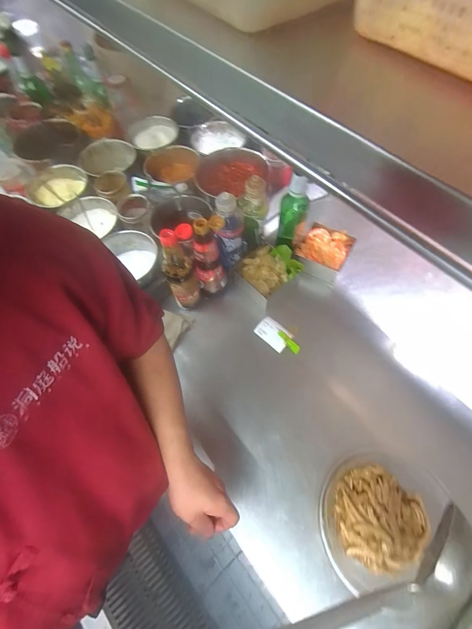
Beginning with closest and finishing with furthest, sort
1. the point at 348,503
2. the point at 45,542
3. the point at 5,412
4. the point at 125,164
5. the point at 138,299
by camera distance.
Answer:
the point at 5,412
the point at 45,542
the point at 138,299
the point at 348,503
the point at 125,164

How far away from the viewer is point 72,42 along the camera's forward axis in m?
0.916

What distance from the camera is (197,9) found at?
29.7 centimetres

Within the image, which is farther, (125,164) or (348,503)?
(125,164)

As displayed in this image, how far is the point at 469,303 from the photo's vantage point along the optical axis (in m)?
0.680

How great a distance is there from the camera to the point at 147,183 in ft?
2.378

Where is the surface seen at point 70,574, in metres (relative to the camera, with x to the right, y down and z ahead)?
(-0.165, 0.259, 0.295)

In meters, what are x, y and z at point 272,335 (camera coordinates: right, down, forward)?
(0.084, 0.048, 0.686)

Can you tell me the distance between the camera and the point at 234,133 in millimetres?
902

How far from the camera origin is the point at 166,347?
0.457 meters

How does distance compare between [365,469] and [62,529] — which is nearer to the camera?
[62,529]

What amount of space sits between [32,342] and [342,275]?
27.38 inches

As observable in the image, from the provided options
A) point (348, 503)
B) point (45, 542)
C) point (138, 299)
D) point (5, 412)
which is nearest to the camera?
point (5, 412)

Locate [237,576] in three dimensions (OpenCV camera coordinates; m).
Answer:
(0.007, 1.007, 1.138)

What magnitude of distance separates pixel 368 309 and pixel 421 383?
204 millimetres

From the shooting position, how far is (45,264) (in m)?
0.232

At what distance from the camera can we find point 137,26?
0.345 meters

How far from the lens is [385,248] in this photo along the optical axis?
79.5cm

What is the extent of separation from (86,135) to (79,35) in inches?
10.77

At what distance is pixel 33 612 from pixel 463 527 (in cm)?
46.9

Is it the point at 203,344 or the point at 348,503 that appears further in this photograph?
the point at 203,344

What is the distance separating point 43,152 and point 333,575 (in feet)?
4.697

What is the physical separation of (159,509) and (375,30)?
1.552 m
